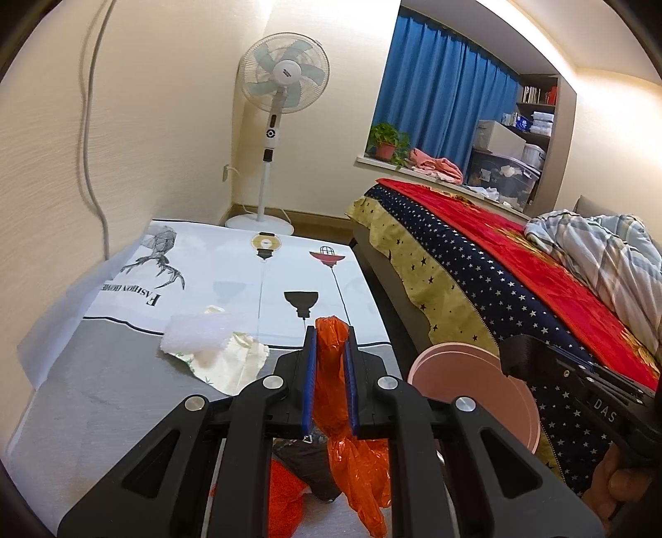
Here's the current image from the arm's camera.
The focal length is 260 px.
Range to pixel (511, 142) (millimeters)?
1795 millimeters.
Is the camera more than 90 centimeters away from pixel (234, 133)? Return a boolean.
True
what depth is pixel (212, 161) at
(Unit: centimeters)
91.3 centimeters.
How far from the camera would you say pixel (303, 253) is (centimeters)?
53.0 centimeters.
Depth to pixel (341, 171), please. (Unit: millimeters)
1525 millimeters.
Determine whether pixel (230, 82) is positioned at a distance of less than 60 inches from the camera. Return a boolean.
True
